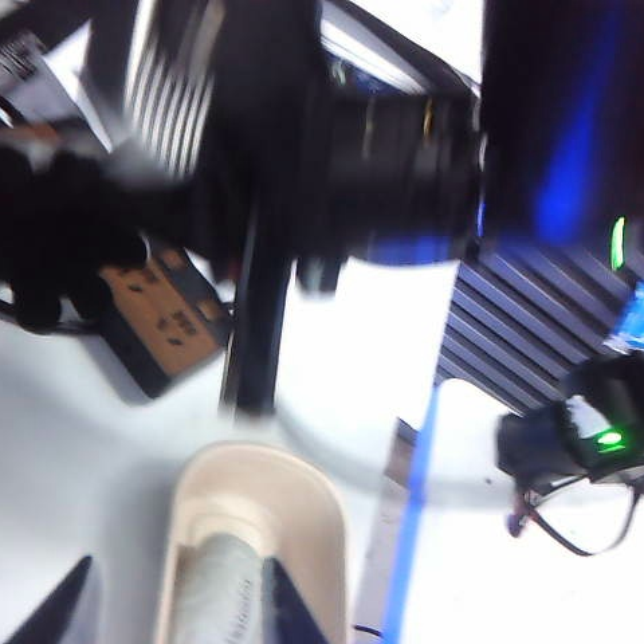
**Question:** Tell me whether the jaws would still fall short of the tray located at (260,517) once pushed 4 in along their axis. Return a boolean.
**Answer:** True

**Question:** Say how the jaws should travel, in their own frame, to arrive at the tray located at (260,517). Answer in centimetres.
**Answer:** Move 2.1 cm to the right, 21.8 cm down and 21.6 cm forward.

